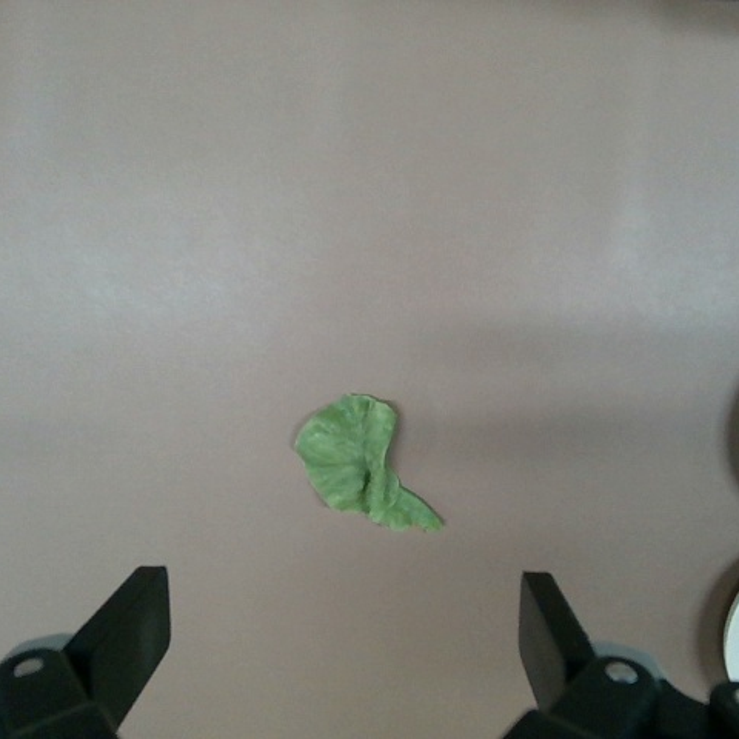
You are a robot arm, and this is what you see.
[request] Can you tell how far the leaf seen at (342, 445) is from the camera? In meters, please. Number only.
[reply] 0.524
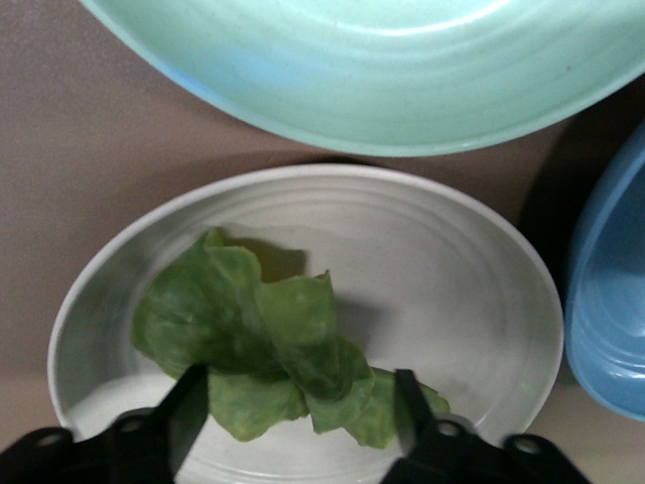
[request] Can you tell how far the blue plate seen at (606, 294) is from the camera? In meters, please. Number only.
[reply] 0.168
